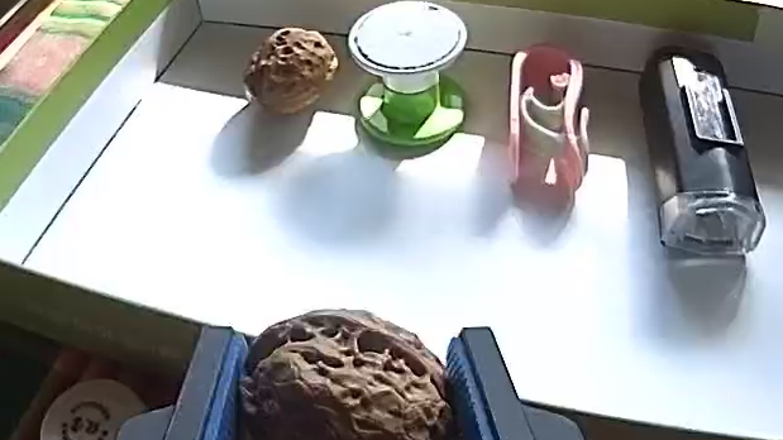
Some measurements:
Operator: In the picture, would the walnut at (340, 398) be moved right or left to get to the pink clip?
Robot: right
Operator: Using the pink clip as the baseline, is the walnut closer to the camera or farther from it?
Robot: closer
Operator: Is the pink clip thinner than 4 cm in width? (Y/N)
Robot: Y
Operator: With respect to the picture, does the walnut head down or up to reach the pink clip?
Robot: up
